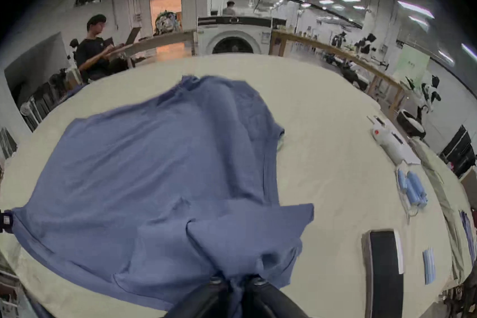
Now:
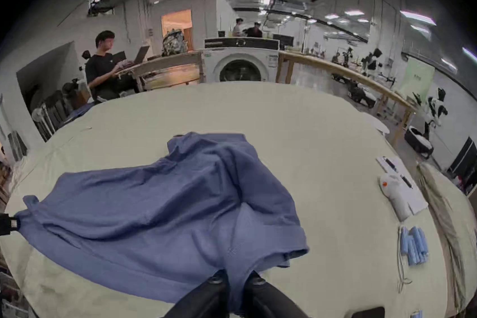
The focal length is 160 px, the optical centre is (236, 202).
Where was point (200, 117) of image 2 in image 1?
hidden
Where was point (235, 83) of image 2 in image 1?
[231, 54]
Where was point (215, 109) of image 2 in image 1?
[213, 72]
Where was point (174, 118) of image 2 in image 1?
[173, 80]
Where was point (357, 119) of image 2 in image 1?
[350, 88]
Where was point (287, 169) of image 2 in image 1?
[287, 112]
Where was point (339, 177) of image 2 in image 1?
[335, 123]
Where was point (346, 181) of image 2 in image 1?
[342, 126]
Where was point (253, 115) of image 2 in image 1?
[250, 76]
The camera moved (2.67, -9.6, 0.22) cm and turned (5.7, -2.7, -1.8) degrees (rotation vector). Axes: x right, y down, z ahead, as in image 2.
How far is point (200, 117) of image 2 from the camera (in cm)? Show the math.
In image 1: hidden, so can't triangulate
Depth ≈ 44.5 cm
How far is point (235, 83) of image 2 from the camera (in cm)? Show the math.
In image 1: (231, 54)
Lens distortion: too large to triangulate
Depth ≈ 69.5 cm
